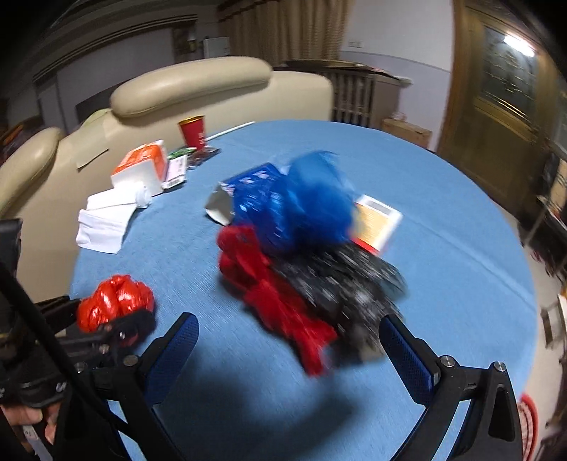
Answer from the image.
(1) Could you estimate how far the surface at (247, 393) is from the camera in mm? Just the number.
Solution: 139
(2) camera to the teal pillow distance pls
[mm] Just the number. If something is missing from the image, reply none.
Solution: none
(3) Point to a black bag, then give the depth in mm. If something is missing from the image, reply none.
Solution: (347, 283), 159 mm
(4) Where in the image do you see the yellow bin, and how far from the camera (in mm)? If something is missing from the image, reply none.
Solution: none
